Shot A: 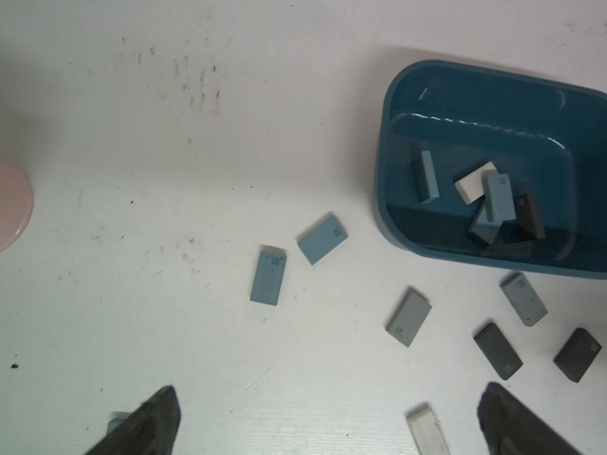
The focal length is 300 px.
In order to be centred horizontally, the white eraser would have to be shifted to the left.
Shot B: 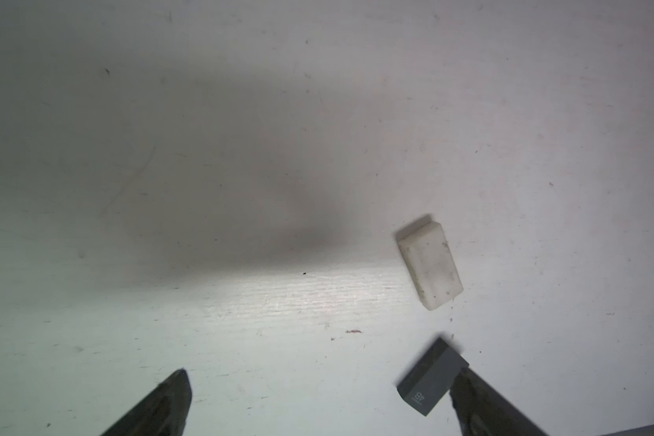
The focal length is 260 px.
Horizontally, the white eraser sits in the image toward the right.
